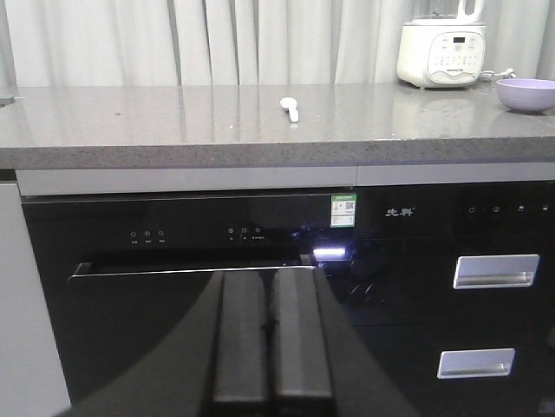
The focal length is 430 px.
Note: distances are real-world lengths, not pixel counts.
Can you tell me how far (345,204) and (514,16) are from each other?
0.948m

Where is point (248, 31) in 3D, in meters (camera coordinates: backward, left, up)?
(-1.256, 0.050, 0.465)

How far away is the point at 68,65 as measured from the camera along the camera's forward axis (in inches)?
51.05

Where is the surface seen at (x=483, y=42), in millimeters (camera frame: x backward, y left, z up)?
(-1112, -563, 384)

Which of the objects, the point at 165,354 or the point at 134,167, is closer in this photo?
the point at 165,354

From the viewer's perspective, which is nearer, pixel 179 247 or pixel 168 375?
pixel 168 375

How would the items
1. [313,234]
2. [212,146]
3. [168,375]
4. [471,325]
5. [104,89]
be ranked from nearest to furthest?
[168,375]
[212,146]
[313,234]
[471,325]
[104,89]

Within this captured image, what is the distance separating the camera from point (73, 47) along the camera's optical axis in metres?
1.278

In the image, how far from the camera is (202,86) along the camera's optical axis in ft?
4.254

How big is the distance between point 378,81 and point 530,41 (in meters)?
0.464

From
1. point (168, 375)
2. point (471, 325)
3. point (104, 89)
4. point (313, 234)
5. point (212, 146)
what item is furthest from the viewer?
point (104, 89)

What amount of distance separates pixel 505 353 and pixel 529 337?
0.199ft

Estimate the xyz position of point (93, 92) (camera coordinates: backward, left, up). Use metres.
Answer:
(-1.199, 0.480, 0.274)

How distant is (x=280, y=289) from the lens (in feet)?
0.335

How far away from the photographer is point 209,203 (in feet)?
2.503

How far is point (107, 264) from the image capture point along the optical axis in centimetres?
79.7

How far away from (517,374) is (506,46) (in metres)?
0.933

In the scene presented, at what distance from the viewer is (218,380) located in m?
0.077

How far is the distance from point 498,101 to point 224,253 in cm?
73.3

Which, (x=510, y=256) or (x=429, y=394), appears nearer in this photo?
(x=510, y=256)

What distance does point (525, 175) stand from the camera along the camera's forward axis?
78.1 centimetres

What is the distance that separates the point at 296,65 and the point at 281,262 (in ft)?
2.428

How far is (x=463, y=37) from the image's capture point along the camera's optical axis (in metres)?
1.102
